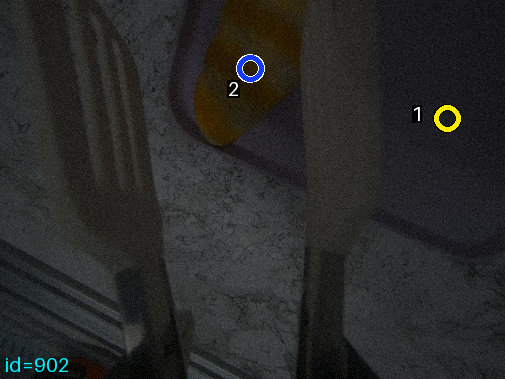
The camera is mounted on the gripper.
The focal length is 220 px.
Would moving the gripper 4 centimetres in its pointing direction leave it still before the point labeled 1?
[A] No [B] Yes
B
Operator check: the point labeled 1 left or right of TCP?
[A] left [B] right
B
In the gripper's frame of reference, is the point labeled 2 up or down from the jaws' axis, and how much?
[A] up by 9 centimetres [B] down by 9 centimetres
A
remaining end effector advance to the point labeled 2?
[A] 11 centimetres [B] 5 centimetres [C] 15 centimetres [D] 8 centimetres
D
